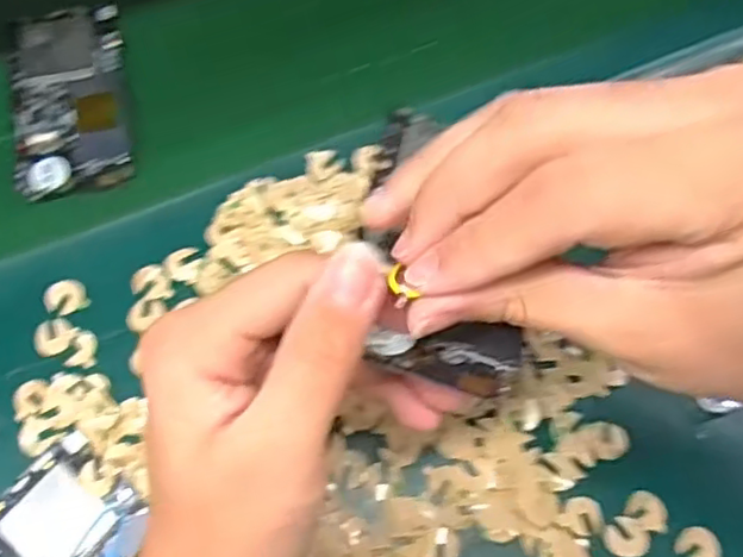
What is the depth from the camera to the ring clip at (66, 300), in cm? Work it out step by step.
Edge pixels: (42, 301), (90, 301)
Real size across the line of sight ≈ 2.4 cm
Size in the image = 90 - 42 = 48 px
Focal length ≈ 750 px
Depth = focal length × real size / size in the image = 750 × 2.4 / 48 = 37.5 cm
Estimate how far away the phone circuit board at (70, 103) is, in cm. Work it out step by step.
Edge pixels: (59, 9), (72, 192)
Real size across the line of sight ≈ 10.5 cm
Size in the image = √((72 - 59)² + (192 - 9)²) = 183 px
Depth = focal length × real size / size in the image = 750 × 10.5 / 183 = 43.0 cm
